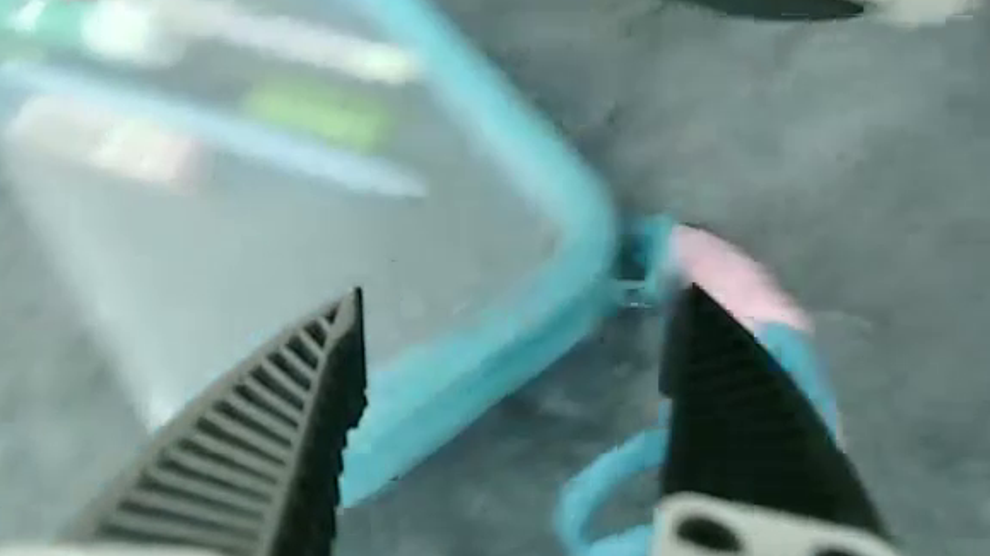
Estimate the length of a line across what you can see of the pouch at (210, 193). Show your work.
Real size ≈ 13.7 cm
Opposite edges: (65, 281), (465, 41)
Size in pixels = √((465 - 65)² + (281 - 41)²) = 466 px
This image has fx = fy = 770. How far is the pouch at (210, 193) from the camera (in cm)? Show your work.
Distance = focal length · real size / size in pixels = 770 · 13.7 / 466 = 22.6 cm
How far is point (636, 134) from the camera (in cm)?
20.3
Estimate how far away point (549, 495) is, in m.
0.178
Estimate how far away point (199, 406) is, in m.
0.095
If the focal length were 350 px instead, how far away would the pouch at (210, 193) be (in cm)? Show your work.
Distance = focal length · real size / size in pixels = 350 · 13.7 / 466 = 10.3 cm
